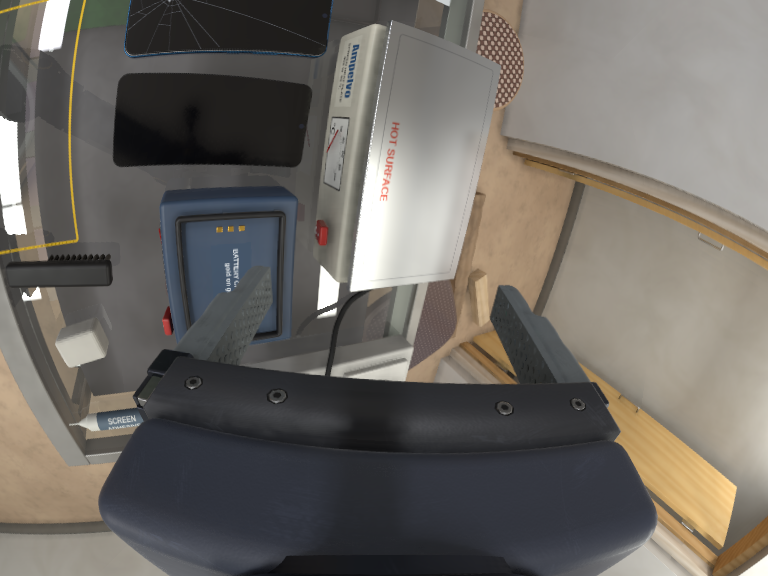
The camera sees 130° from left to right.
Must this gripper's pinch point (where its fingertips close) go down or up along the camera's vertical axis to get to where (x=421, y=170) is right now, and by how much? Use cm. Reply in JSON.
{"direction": "up", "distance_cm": 9.0}

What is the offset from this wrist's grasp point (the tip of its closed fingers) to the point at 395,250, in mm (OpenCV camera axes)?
(9, -32, 100)

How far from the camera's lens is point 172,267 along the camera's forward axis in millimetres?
203

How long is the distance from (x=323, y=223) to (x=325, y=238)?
0.54 inches

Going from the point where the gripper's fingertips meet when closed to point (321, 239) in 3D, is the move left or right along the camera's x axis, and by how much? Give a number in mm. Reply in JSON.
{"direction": "left", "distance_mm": 49}

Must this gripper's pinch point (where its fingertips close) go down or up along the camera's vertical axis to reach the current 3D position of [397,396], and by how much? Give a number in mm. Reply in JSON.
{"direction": "down", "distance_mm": 21}

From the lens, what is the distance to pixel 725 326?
3.984 ft

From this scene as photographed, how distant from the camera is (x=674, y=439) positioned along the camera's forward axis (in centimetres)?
134.4

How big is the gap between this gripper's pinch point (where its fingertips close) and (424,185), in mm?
121

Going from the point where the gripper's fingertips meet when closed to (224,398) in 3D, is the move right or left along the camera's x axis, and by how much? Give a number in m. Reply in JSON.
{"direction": "left", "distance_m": 0.034}

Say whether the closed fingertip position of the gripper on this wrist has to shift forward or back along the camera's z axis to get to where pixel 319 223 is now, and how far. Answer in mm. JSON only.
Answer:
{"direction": "forward", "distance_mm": 103}

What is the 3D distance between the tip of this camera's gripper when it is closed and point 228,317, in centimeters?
7.5

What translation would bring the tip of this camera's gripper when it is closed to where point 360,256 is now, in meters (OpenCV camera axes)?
(-0.017, -0.026, 0.085)

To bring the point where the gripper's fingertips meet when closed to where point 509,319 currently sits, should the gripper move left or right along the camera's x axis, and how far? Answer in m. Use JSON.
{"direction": "right", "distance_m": 0.056}

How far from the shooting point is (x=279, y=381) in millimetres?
72

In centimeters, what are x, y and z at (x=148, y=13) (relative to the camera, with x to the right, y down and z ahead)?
(-16.3, -19.1, 13.9)

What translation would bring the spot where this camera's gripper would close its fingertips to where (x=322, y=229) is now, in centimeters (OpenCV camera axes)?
(-4.8, -4.8, 9.6)

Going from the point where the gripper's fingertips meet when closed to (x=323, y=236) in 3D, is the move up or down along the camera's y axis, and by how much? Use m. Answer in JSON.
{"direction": "up", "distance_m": 0.043}
